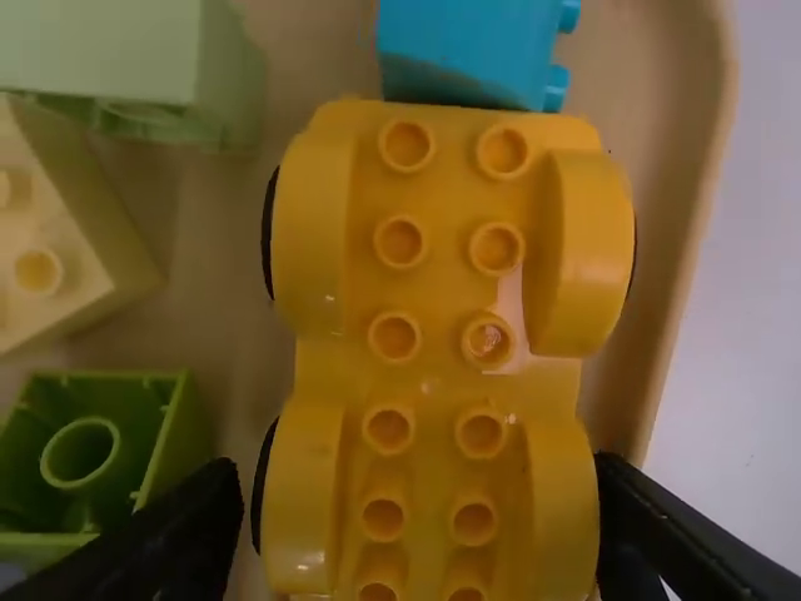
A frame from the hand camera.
[request] Locate the yellow chassis relative to the gripper fingertips. Express the answer as x, y, z in centimeters on the camera axes x right, y down, z forward.
[reply] (0.4, -3.1, -1.7)
